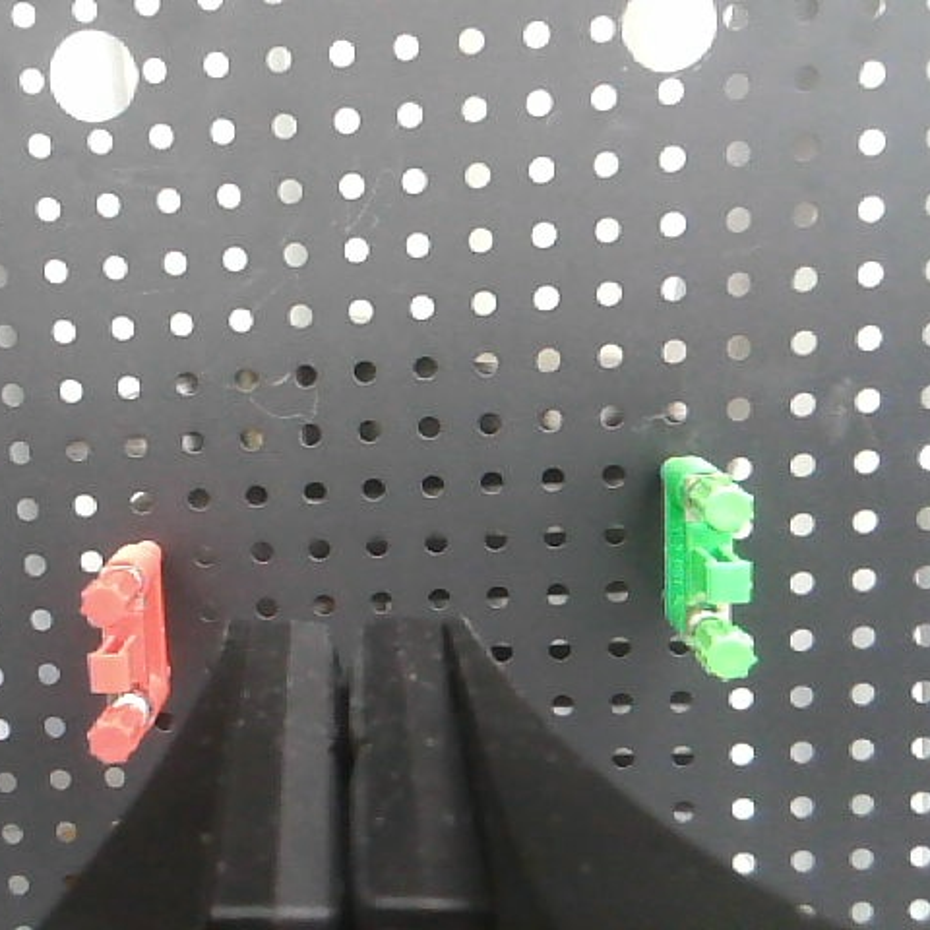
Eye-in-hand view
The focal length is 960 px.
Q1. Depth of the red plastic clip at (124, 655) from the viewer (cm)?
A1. roughly 23.6 centimeters

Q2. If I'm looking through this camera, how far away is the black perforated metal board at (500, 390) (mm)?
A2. roughly 257 millimeters

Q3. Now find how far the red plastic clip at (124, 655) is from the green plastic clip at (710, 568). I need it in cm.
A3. roughly 14.3 centimeters

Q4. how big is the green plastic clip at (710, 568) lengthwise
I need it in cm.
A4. roughly 5.3 centimeters

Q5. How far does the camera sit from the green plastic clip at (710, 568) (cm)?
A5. roughly 23.1 centimeters

